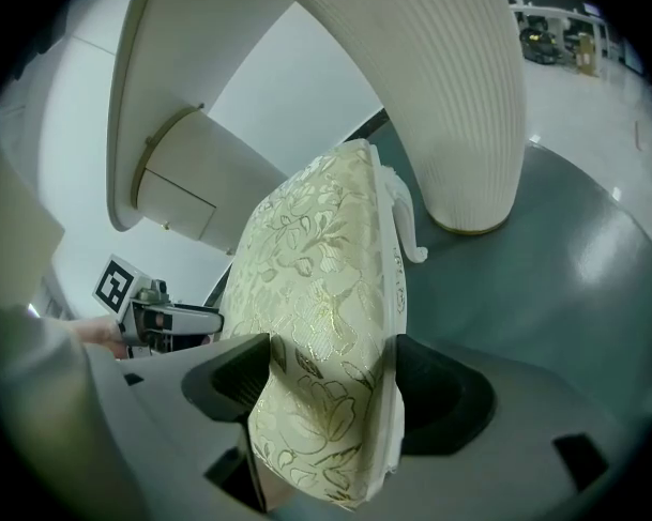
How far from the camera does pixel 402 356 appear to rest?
6.6 cm

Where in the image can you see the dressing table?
(457, 112)

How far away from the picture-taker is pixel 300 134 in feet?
2.593

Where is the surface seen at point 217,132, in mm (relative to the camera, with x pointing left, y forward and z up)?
(328, 352, 385)

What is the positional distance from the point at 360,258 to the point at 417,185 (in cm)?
65.0

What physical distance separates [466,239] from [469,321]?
238 millimetres

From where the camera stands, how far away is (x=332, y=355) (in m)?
0.072

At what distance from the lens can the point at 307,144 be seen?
84.6 centimetres

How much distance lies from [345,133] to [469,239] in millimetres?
916

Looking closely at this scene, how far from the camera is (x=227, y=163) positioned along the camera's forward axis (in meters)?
0.384

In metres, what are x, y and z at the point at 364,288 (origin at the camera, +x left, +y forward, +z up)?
(-0.020, 0.081, -0.014)

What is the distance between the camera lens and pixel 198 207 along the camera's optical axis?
37.7 centimetres

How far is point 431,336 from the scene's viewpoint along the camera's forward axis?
36.8 centimetres

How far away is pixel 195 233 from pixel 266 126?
2.362 feet

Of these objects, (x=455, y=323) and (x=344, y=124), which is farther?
(x=344, y=124)

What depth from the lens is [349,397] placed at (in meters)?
0.064

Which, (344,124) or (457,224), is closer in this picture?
(457,224)

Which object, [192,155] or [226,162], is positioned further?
[226,162]
